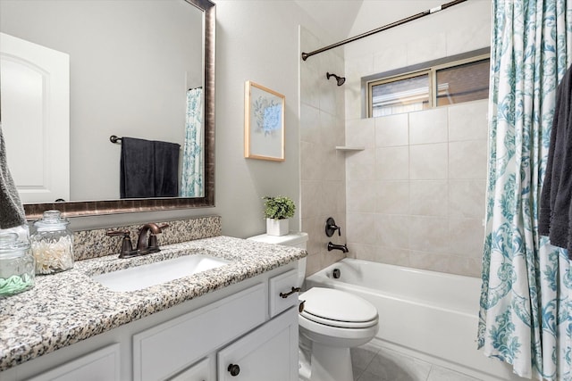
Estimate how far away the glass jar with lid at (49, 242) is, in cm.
81.3
